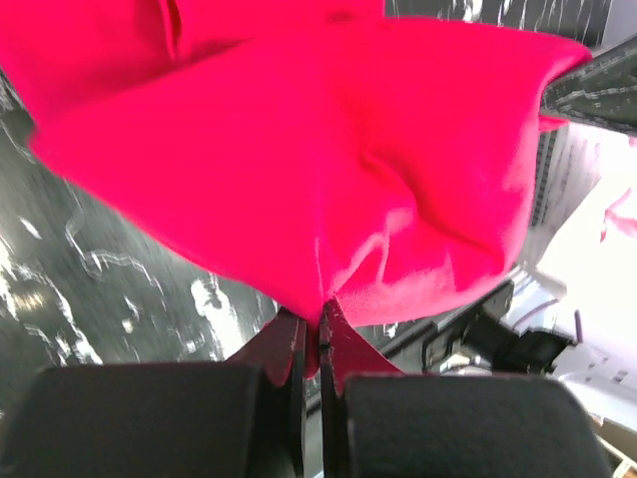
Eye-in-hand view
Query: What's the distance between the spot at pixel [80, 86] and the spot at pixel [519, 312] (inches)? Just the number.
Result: 28.5
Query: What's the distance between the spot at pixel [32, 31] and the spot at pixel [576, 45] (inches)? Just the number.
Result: 9.7
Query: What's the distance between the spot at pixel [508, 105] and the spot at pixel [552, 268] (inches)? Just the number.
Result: 14.6
